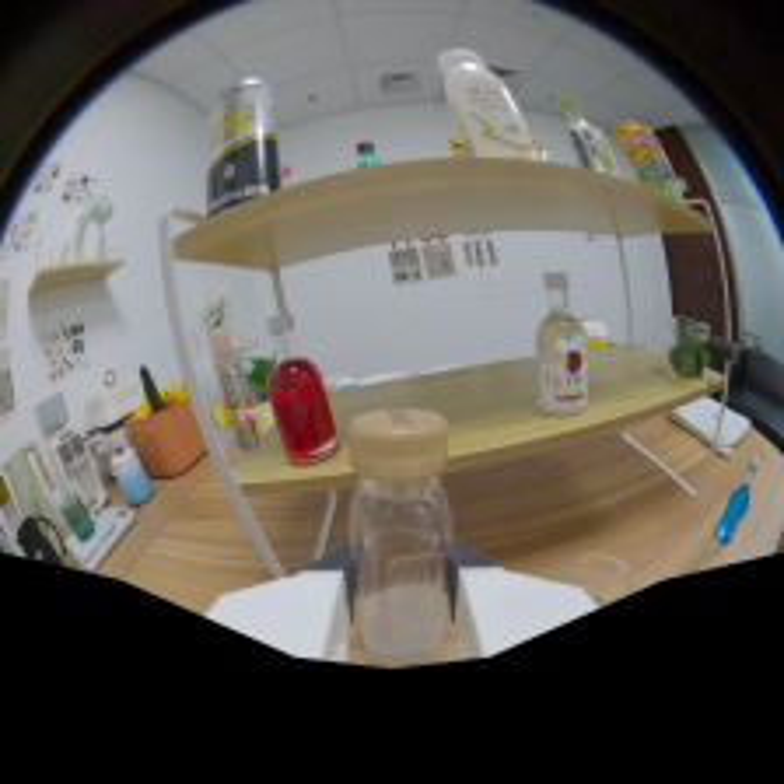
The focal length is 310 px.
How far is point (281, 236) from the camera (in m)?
0.192
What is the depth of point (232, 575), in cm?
27.9
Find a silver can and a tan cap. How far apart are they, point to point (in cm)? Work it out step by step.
Silver can: pixel (232, 159), depth ~ 12.7 cm
Tan cap: pixel (397, 442), depth ~ 8.7 cm
Gap in the image plane ~ 19.3 cm
Depth gap = 12.7 - 8.7 = 4.0 cm
Distance = sqrt(gap in the image plane**2 + depth gap**2) = sqrt(19.3**2 + 4.0**2) = 19.7 cm
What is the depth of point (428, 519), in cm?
9.4
